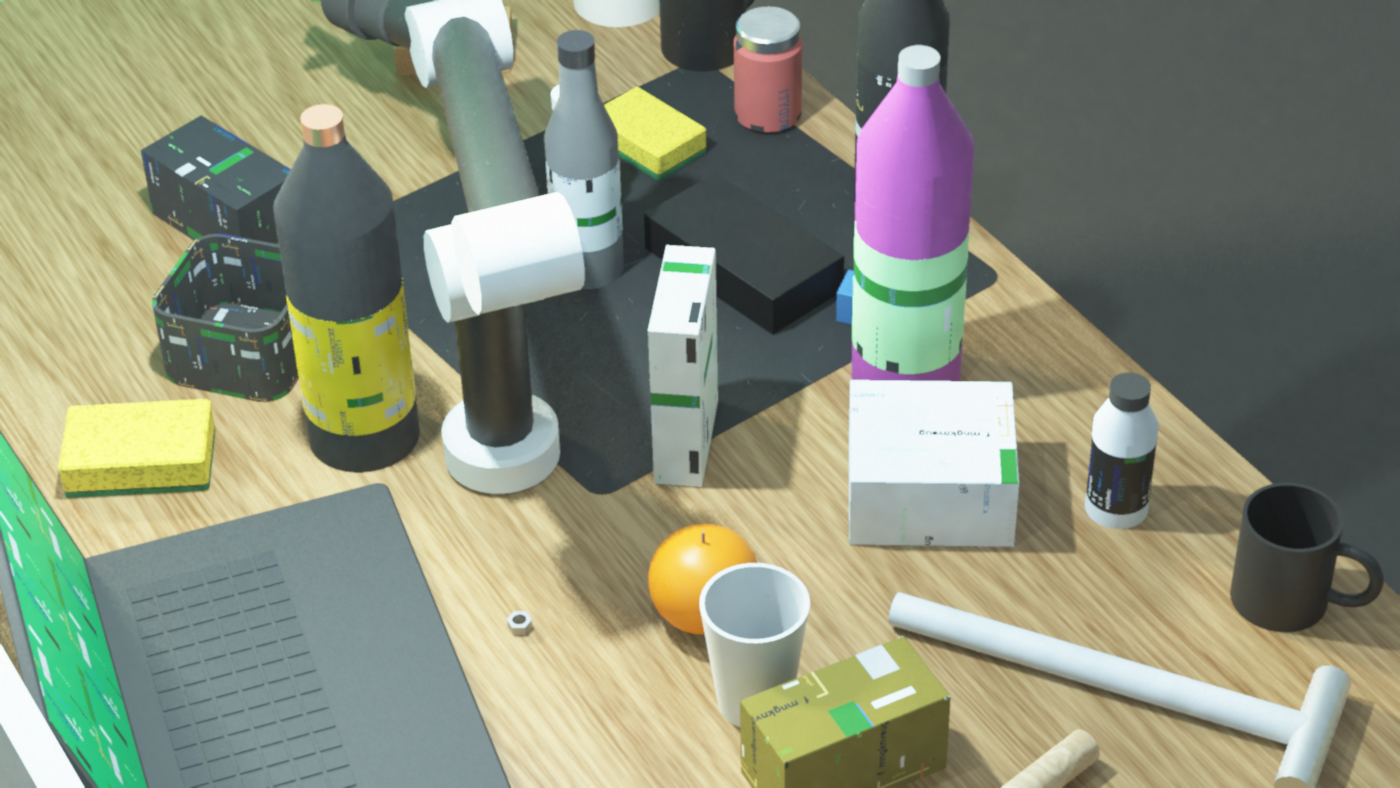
Compute the depth of the box located at (932, 463) in camera coordinates. 6.7 ft
How far is the mug located at (1293, 559) from where the picture was taken? 6.4 ft
How far into the scene is the bottle located at (1122, 454), counting from the camera? 6.7 ft
Point (465, 263) is how far from the camera? 6.2 ft
Say how far the mug located at (1293, 559) is from the box located at (932, 463). 0.9 ft
Estimate the camera's range to point (232, 317). 7.5 ft
Not the pixel distance, the real one: how far is point (1183, 222) from the bottle located at (1122, 454)? 4.8 ft
